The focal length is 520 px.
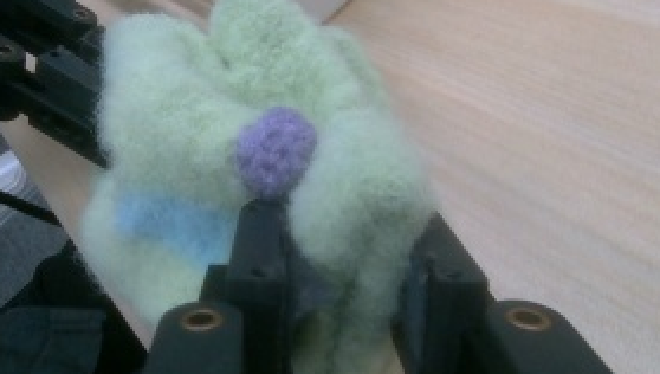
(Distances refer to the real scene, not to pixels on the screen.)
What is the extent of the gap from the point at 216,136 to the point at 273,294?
3.5 centimetres

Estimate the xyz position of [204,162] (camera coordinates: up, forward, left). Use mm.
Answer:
(5, 93, 23)

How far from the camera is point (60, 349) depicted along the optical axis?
268 millimetres

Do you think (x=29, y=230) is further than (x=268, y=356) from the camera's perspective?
Yes

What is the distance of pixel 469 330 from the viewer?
0.075m

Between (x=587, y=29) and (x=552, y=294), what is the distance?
99mm

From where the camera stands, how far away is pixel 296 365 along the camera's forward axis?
3.63 inches

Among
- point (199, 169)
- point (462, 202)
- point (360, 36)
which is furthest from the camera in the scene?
point (360, 36)

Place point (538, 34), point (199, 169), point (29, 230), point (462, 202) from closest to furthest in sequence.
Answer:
1. point (199, 169)
2. point (462, 202)
3. point (538, 34)
4. point (29, 230)

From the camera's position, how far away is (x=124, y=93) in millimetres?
95

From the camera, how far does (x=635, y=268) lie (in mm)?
139

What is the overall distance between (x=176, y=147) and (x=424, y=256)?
0.049 m

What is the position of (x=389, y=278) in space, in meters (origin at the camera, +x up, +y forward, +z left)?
(-0.015, 0.087, -0.010)

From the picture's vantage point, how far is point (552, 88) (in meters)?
0.177

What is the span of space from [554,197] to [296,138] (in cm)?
9.6

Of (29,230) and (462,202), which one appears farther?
(29,230)

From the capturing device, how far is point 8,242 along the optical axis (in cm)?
117.1

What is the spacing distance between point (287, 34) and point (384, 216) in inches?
1.80

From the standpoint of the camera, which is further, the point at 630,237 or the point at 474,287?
the point at 630,237

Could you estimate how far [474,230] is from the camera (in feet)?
0.515

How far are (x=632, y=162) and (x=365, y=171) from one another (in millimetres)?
108

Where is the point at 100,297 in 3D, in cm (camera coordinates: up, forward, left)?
(-6.4, 28.5, 13.3)

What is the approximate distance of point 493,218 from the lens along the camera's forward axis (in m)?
0.157
